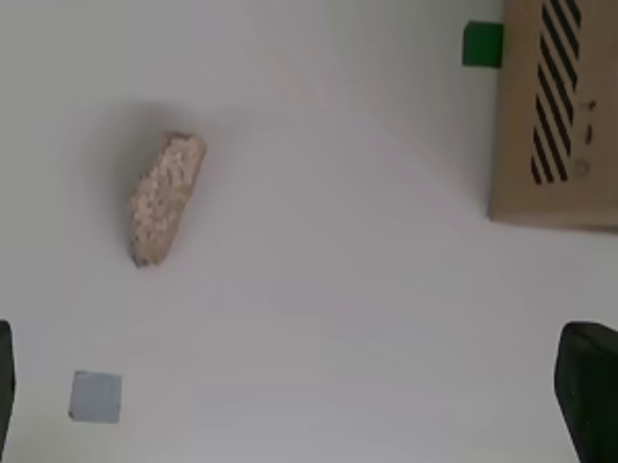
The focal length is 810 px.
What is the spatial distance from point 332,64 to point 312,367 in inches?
6.26

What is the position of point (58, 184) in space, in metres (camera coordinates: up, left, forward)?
(0.023, 0.123, 0.386)

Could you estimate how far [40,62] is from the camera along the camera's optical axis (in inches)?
15.08

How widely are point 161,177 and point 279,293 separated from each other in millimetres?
93

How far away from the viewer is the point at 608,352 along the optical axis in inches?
3.91

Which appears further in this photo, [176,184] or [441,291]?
[441,291]

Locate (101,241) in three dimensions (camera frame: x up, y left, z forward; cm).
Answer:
(-0.5, 10.3, 39.3)

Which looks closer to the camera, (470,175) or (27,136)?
(27,136)

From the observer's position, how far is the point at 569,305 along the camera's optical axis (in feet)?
1.54

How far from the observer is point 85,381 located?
0.39 metres

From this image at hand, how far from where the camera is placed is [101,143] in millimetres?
392

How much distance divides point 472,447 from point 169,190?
0.22m

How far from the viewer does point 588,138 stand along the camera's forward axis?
0.38 metres

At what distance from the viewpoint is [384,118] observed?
0.44 metres

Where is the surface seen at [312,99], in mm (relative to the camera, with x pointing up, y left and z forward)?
(69, -1, 427)

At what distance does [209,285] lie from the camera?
0.41 meters

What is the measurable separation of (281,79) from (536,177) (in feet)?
0.45

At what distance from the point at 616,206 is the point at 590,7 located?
0.318 ft

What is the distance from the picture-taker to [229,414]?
1.357 feet

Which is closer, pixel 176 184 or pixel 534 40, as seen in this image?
pixel 176 184

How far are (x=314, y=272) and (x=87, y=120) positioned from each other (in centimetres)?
14.0
